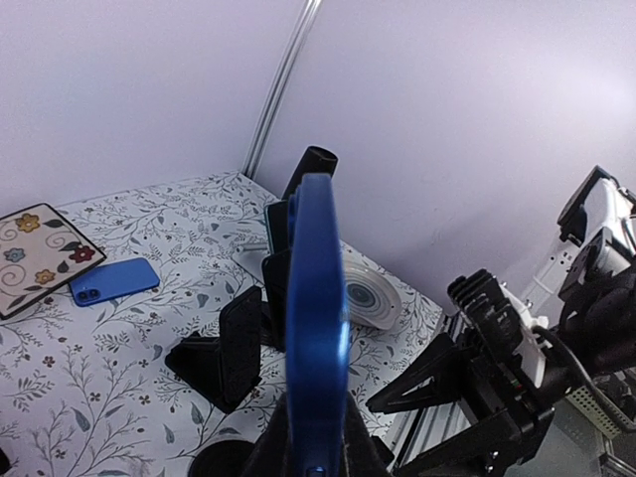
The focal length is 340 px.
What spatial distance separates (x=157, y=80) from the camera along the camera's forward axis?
596mm

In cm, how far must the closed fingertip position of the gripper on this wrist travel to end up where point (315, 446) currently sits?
3.8

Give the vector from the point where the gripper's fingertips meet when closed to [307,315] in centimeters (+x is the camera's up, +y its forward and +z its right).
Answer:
(3.9, -4.1, -0.1)

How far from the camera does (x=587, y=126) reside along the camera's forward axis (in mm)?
545

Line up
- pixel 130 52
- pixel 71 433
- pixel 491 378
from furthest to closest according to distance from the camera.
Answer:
pixel 130 52 > pixel 71 433 > pixel 491 378

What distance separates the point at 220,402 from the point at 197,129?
0.635 meters

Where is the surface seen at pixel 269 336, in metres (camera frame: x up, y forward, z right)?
(-0.160, 0.511, -0.070)

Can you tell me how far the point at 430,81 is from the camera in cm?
71.1

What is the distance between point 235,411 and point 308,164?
0.494m

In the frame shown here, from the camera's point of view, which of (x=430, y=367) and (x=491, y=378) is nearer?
(x=491, y=378)

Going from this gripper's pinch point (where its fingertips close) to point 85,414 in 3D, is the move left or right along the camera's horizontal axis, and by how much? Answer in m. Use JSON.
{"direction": "left", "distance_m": 0.261}

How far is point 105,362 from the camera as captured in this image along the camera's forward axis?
0.355 metres

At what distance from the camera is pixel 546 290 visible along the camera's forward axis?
1.513ft

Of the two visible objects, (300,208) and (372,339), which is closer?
(300,208)

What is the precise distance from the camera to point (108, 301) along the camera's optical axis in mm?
435

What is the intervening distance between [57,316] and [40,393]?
0.123 m

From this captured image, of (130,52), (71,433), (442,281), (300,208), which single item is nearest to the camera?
(300,208)

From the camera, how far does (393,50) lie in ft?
2.400

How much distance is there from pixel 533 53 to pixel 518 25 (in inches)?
2.85

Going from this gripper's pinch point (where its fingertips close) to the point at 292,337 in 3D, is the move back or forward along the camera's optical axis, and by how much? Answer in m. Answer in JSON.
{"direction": "back", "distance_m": 0.042}

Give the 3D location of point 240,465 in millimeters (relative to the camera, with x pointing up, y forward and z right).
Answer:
(-261, 315, -83)

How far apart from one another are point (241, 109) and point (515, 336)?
0.862 m

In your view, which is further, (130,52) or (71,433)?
(130,52)

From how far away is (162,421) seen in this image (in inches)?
12.93

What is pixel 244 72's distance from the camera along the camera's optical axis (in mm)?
782

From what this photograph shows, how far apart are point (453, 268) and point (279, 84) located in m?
0.685

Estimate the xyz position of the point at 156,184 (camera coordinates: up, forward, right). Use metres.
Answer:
(0.120, 0.755, -0.383)
